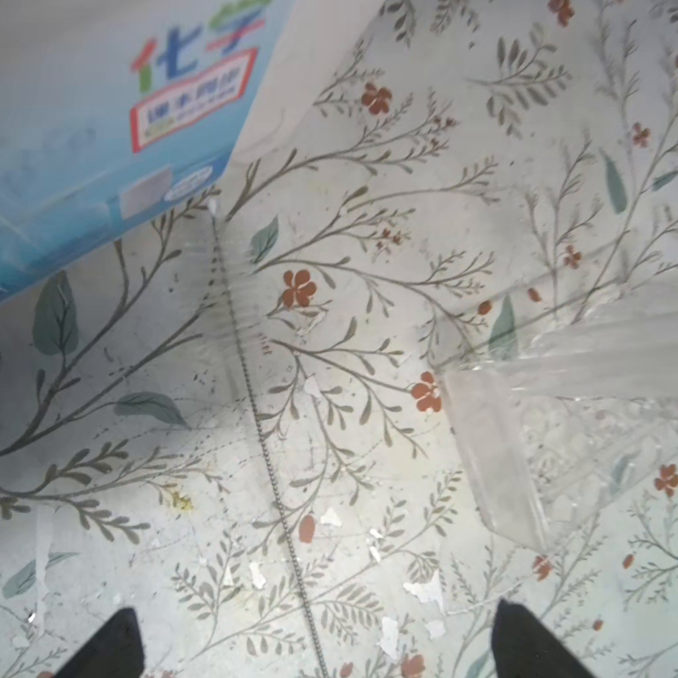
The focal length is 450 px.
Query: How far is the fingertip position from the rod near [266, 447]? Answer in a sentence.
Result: The gap between the jaw tips and the rod near [266, 447] is about 0.093 m.
